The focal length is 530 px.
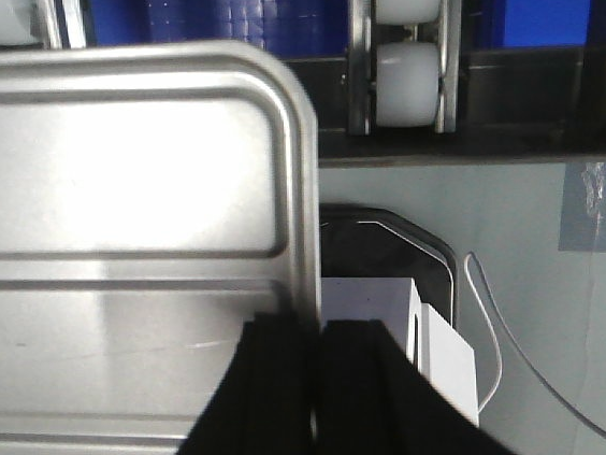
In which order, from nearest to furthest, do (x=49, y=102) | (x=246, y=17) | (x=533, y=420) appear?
(x=49, y=102), (x=246, y=17), (x=533, y=420)

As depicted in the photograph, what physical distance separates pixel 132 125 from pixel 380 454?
3.32 inches

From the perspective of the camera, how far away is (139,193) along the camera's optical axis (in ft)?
0.39

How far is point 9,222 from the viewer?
124mm

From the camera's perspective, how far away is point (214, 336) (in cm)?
13.1

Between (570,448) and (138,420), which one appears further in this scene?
(570,448)

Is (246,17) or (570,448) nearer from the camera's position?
(246,17)

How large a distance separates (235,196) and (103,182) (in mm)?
29

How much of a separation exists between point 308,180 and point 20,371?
9.2cm

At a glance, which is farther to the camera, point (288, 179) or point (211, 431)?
point (288, 179)

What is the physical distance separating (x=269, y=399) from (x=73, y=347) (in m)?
0.07

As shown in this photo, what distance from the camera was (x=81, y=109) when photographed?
0.12 metres

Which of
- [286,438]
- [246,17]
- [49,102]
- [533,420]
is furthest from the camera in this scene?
[533,420]

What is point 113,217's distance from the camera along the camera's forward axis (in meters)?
0.12

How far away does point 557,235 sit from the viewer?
926 mm

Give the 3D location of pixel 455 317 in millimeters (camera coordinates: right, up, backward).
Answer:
(229, -136, -805)

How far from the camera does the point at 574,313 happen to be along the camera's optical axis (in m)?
0.93

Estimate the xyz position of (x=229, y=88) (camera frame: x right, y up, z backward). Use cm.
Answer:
(-1.6, 3.1, -11.6)

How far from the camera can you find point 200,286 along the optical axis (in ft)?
0.41

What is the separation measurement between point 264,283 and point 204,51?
53 mm

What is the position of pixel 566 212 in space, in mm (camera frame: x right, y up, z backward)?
(454, 26, -916)

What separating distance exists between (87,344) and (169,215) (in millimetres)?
42

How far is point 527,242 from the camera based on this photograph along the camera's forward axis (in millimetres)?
926
